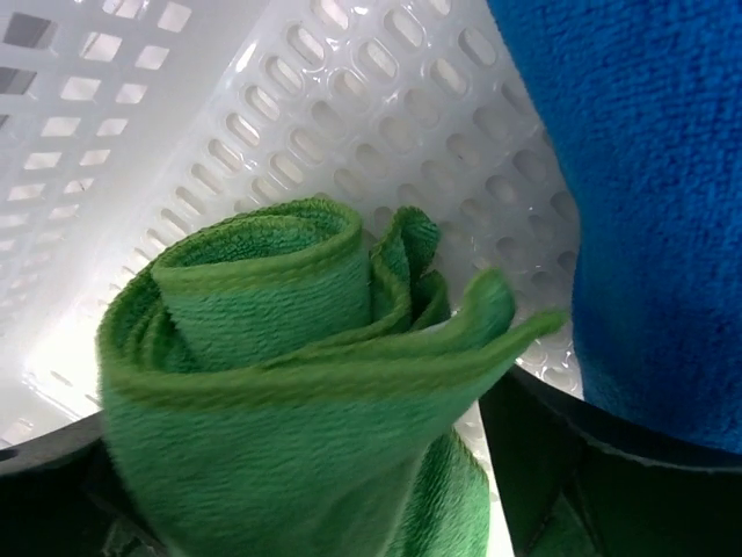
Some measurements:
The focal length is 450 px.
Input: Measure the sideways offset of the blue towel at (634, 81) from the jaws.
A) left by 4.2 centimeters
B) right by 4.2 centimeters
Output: B
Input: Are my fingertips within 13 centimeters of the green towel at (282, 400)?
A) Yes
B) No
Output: A
